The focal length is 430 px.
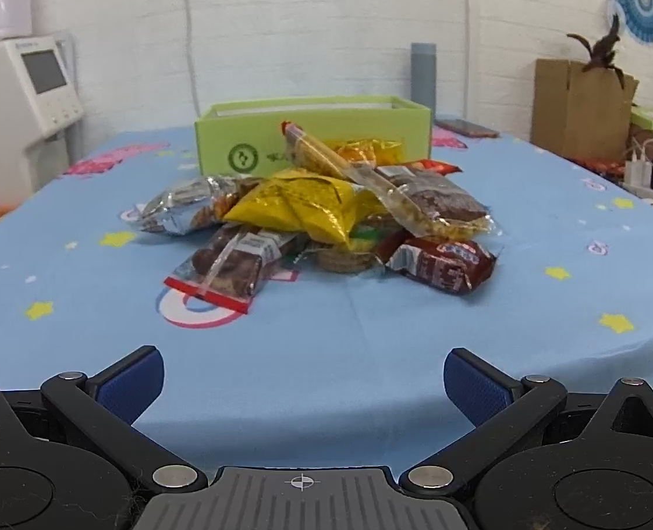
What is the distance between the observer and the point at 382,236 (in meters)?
0.335

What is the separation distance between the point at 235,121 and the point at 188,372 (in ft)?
1.078

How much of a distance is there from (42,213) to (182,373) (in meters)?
0.395

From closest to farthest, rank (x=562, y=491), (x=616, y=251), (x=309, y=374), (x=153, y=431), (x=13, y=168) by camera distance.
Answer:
(x=562, y=491), (x=153, y=431), (x=309, y=374), (x=616, y=251), (x=13, y=168)

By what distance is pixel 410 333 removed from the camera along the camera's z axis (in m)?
0.270

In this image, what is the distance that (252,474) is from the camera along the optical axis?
62 mm

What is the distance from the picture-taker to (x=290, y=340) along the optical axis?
0.874ft

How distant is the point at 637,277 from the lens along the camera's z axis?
317mm

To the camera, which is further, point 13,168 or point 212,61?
point 212,61

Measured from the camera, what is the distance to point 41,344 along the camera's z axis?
0.822 feet

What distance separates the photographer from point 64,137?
904 mm

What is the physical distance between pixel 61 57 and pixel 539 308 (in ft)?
3.557

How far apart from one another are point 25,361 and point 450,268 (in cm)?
30.2

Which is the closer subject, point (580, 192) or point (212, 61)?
point (580, 192)

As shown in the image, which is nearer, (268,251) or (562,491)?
(562,491)

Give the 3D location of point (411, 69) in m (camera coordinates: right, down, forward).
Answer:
(0.213, -0.479, 0.976)

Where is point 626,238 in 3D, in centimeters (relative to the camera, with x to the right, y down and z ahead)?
(32.6, -2.5, 38.7)

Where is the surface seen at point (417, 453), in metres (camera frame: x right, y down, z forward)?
(0.052, 0.106, 0.224)

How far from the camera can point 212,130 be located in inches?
18.64

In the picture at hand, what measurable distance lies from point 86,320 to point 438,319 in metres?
0.247

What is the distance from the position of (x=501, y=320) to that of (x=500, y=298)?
0.091 feet

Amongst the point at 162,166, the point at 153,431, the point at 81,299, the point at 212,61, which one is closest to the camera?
the point at 153,431

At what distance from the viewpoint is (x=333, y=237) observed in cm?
30.1
